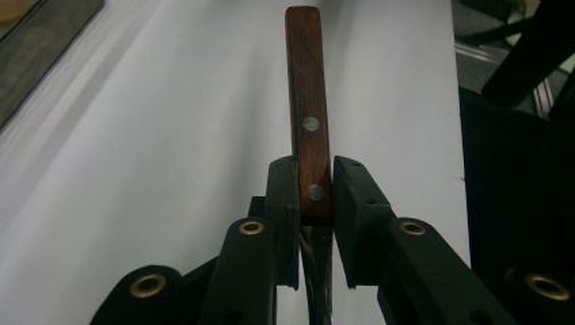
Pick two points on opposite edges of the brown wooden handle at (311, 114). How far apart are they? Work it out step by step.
True span ≈ 1.1 cm
Edges: (291, 116), (325, 114)
Span in the image = √((325 − 291)² + (116 − 114)²) = 34 px
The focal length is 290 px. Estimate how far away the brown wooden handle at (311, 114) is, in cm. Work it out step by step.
Distance = focal length × true span / span in the image = 290 × 1.1 / 34 = 9.4 cm
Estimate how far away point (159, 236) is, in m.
0.145
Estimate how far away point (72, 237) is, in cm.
13.9
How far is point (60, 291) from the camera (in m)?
0.129
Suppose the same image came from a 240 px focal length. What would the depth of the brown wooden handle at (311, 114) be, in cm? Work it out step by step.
Distance = focal length × true span / span in the image = 240 × 1.1 / 34 = 7.8 cm
